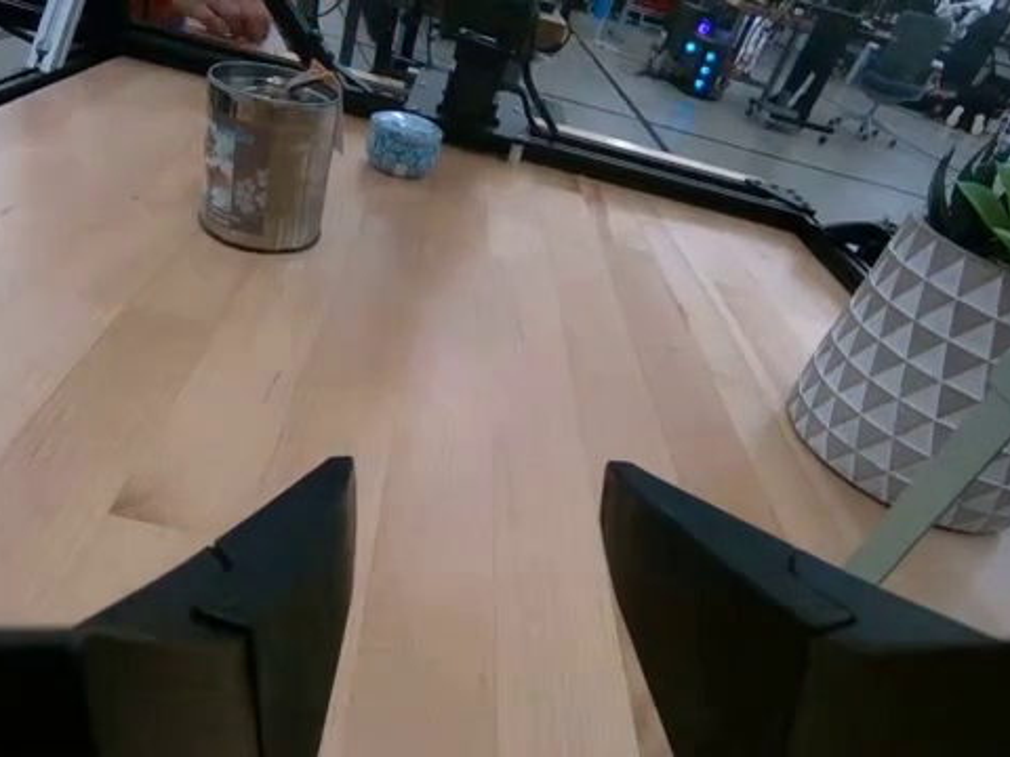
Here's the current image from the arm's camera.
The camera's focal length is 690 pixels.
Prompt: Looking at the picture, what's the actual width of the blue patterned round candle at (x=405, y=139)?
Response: 5.7 cm

